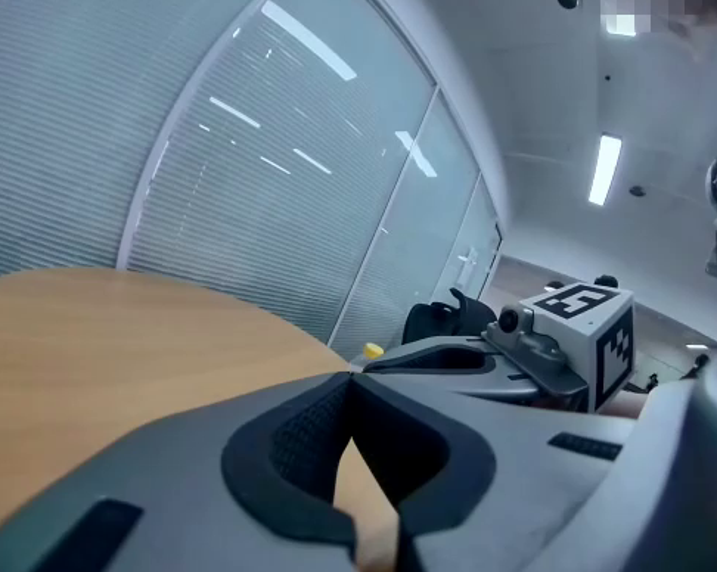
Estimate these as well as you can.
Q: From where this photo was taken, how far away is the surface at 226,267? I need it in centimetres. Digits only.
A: 80.6
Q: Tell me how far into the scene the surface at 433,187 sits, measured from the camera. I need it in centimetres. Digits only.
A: 150.0
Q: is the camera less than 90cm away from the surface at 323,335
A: No
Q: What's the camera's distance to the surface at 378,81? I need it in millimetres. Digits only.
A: 875
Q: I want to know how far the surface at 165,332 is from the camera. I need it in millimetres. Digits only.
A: 407
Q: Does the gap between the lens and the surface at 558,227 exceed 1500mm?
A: Yes
